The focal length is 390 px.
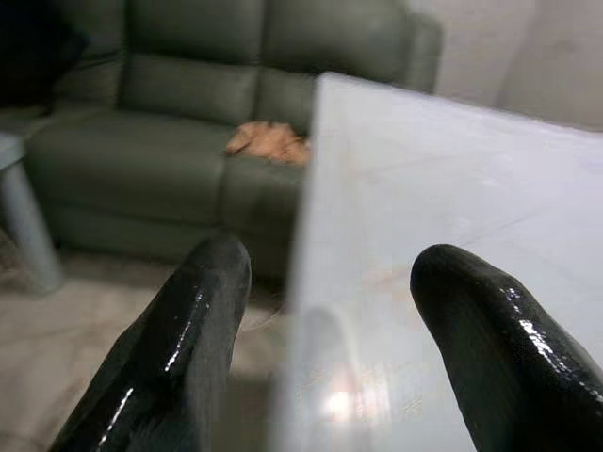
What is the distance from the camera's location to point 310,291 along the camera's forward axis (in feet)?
0.648

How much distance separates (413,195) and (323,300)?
0.572ft

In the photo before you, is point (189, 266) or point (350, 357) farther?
point (350, 357)

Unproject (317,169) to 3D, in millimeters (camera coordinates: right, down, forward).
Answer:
(9, -49, 346)

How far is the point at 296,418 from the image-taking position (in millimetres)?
137

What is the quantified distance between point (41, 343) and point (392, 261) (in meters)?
1.031

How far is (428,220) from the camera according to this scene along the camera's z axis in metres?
0.293

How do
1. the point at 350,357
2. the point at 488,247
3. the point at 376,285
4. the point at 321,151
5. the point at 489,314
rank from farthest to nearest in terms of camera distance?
the point at 321,151 > the point at 488,247 > the point at 376,285 > the point at 350,357 > the point at 489,314

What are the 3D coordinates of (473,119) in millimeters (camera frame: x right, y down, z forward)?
(300, -189, 697)

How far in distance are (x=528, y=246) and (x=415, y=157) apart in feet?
0.578

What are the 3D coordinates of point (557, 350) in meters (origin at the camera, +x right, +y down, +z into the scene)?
(0.039, 0.020, 0.061)

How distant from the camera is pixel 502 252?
10.61 inches

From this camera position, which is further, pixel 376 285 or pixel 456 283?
pixel 376 285

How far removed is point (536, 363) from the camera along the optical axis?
6.0cm

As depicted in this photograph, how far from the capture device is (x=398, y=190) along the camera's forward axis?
13.26 inches

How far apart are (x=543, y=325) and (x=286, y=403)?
0.103m

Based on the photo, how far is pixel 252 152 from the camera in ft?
3.493

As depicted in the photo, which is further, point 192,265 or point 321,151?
point 321,151

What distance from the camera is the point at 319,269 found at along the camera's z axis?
21.5 centimetres

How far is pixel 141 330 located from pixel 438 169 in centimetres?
39.2

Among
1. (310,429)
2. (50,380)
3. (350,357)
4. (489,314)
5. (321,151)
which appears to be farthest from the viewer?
(50,380)

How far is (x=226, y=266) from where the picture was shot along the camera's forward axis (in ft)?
0.271
